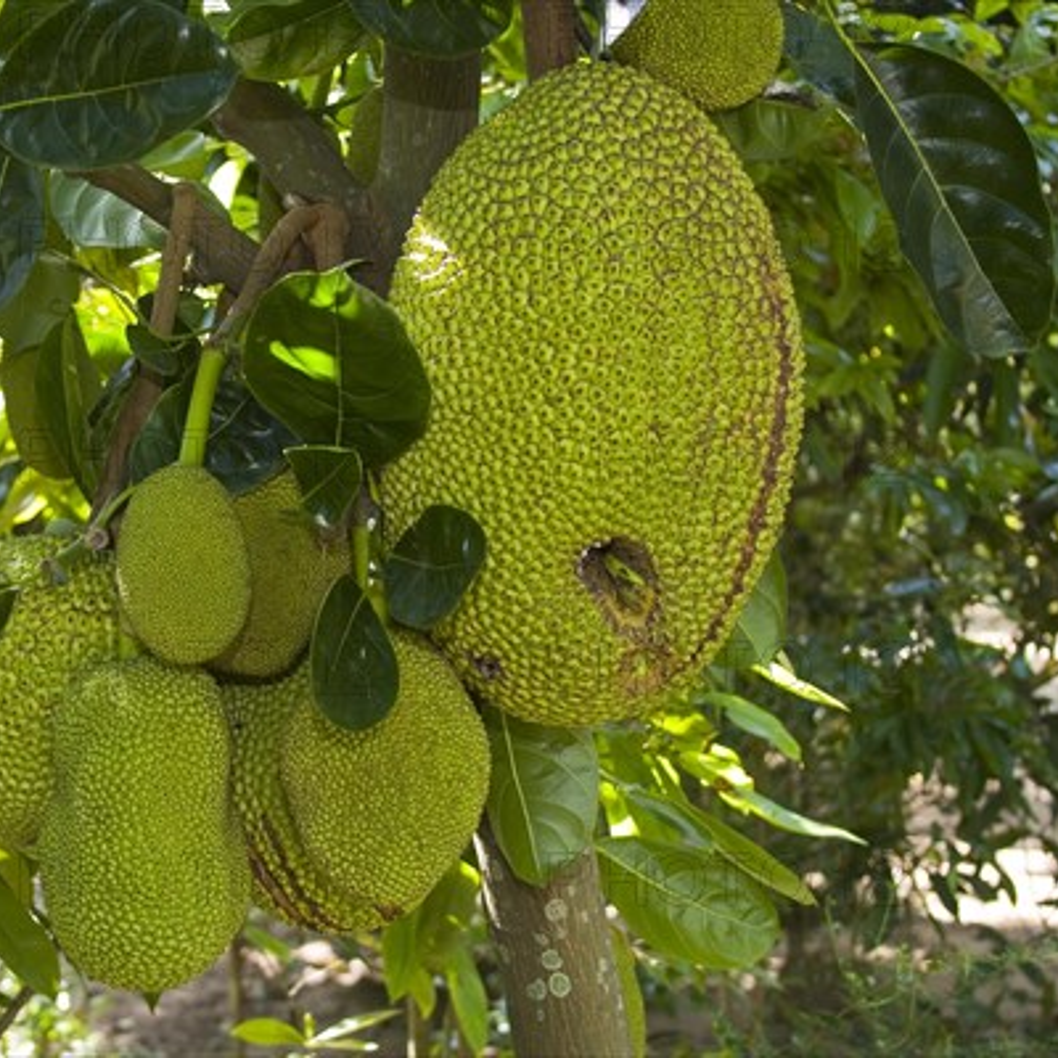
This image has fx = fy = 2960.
[request] Along whichever side is longest, how long is the green spiky fruit at column 601, row 392? No need to be exact. Spell it out.
[reply] thirty-nine centimetres
[request] What's the green leaf at column 961, row 194's width? No need to be exact. Spell it out.
[reply] nine centimetres
[request] Give me the direct distance from the green spiky fruit at column 601, row 392 to the fruit stem at column 202, row 406. No need to be exact. Spell it out.
[reply] twenty-seven centimetres
[request] how long the green leaf at column 961, row 194 is? No need to be exact. Spell it out.
[reply] nineteen centimetres
[request] The fruit stem at column 202, row 406 is how far from the camera? No need to be exact. Spell it out.
[reply] one hundred eighty-four centimetres
[request] how far is it the green leaf at column 961, row 194 to the tree branch at column 416, row 138
No need to be exact. Spell it out.
[reply] thirty-five centimetres
